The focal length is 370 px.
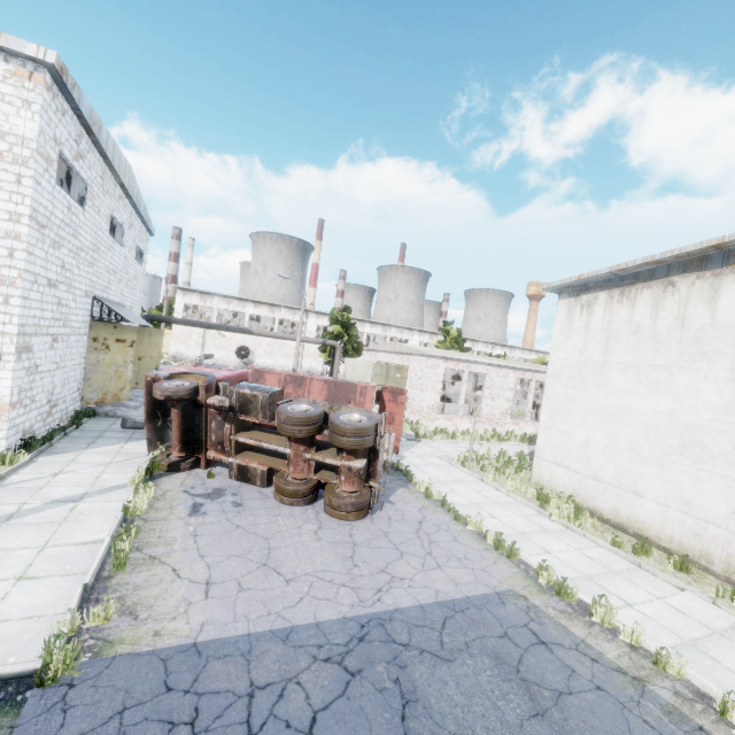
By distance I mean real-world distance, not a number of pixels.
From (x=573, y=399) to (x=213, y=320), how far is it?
153 feet

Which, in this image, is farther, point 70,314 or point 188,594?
point 70,314

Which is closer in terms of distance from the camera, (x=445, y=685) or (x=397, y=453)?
(x=445, y=685)

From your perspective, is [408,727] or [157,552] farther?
[157,552]

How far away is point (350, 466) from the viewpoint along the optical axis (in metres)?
9.86

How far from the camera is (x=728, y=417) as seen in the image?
9461 millimetres

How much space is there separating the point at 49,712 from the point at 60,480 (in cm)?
741

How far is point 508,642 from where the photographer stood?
610cm

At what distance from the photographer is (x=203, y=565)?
7.04m

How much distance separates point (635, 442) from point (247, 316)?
48043mm

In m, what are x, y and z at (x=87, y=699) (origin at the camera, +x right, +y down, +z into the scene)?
(-3.25, 3.87, 4.27)

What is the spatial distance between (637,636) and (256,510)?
8330mm

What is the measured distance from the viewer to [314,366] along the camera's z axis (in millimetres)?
55594

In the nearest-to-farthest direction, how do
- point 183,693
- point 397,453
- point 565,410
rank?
point 183,693 → point 565,410 → point 397,453

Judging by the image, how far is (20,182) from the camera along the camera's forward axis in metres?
10.0

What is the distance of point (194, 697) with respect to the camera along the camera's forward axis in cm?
447

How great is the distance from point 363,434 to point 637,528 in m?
9.03

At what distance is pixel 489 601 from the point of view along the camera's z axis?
714 centimetres

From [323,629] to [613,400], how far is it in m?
11.3

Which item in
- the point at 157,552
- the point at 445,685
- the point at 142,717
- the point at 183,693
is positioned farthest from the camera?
the point at 157,552

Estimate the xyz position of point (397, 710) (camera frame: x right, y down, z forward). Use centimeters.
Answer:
(38, 430, 461)

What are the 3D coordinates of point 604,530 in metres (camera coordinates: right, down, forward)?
(7.42, 5.08, 11.49)

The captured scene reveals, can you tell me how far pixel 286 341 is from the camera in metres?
53.7
